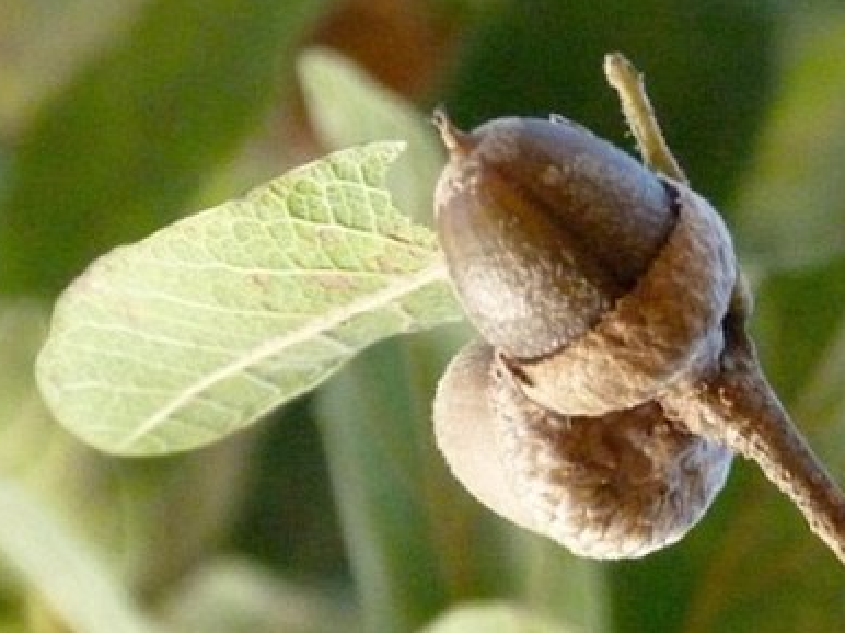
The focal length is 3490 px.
wondering how long the acorn cap at x=572, y=463 is Answer: close to 13 mm
Judging by the image, how wide do you think the pale green leaf at x=239, y=309 is? Answer: Around 9 mm across.
depth of the acorn cap at x=572, y=463 Answer: About 155 mm.
